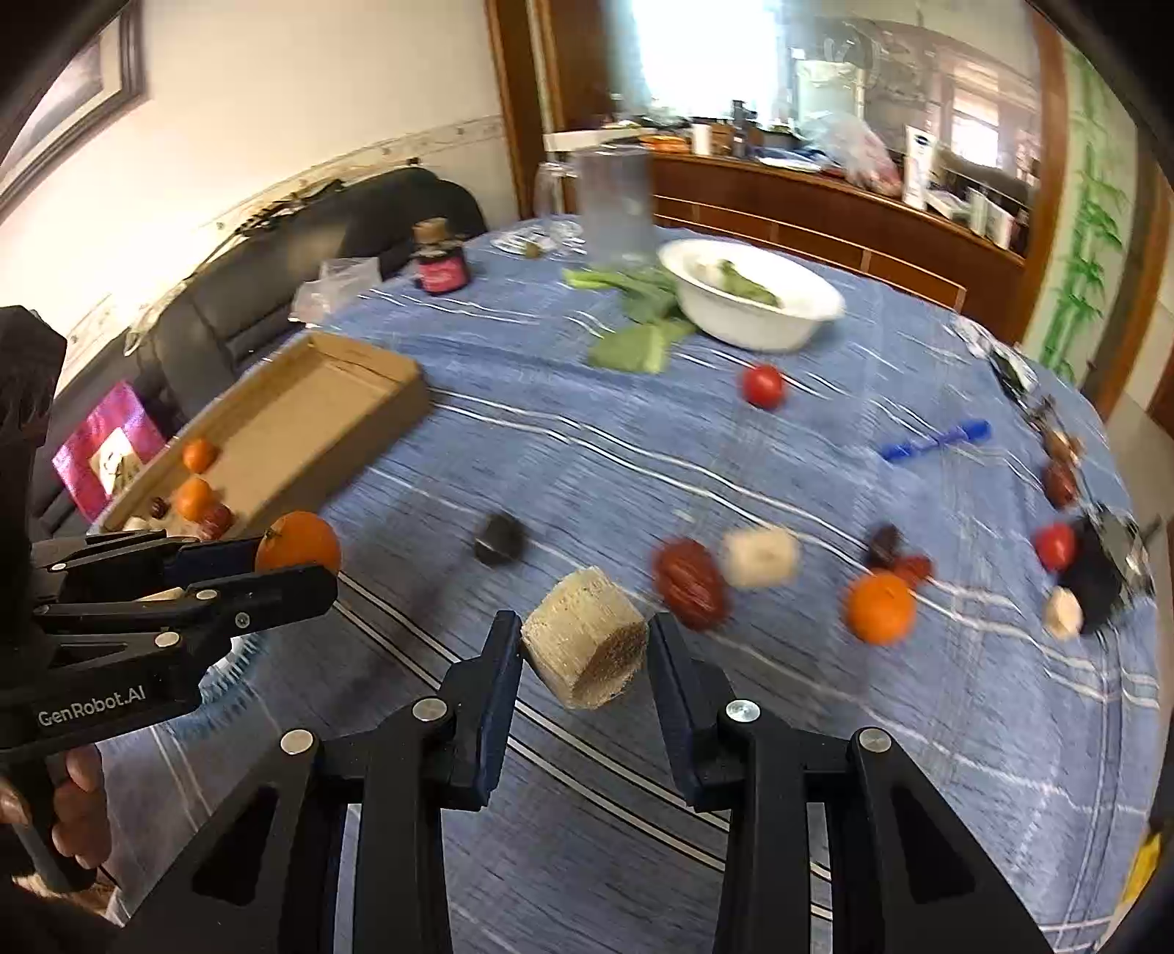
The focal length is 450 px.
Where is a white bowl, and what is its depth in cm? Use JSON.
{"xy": [808, 303], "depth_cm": 31.5}
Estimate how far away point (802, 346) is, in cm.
32.3
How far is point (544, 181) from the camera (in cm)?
37.2
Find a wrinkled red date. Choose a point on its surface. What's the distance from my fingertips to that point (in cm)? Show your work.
Where the fingertips would meet: pixel (583, 630), depth ≈ 12.9 cm
Wrinkled red date: pixel (687, 577), depth ≈ 18.4 cm
Ahead = object depth - fingertip depth = 18.4 - 12.9 = 5.5 cm
Right of the fingertips ≈ 4.4 cm
Down from the fingertips ≈ -0.6 cm
Distance = sqrt(ahead^2 + right^2 + down^2) = sqrt(5.5^2 + 4.4^2 + (-0.6)^2) = 7.1 cm
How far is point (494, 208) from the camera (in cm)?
137.9
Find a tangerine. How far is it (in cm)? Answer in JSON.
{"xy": [878, 607], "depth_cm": 15.9}
